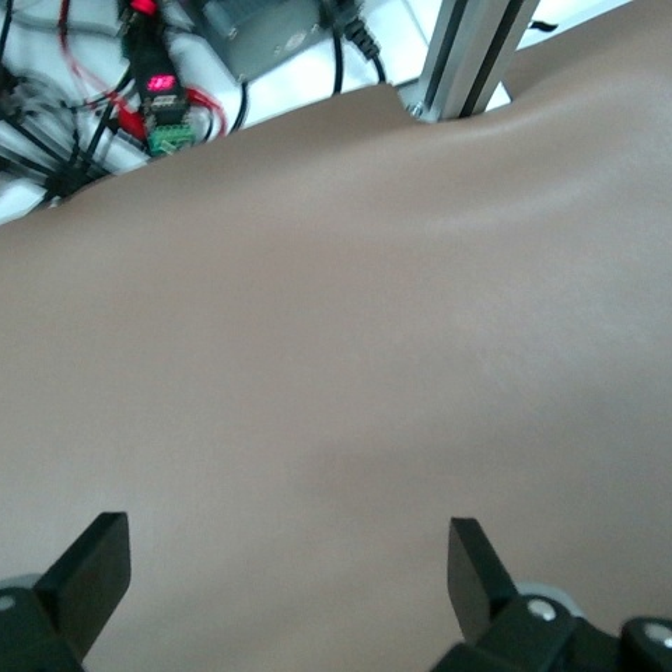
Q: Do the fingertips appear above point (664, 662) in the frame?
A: yes
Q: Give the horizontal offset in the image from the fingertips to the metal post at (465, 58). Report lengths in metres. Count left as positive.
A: -0.097
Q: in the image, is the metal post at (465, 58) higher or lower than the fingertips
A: higher
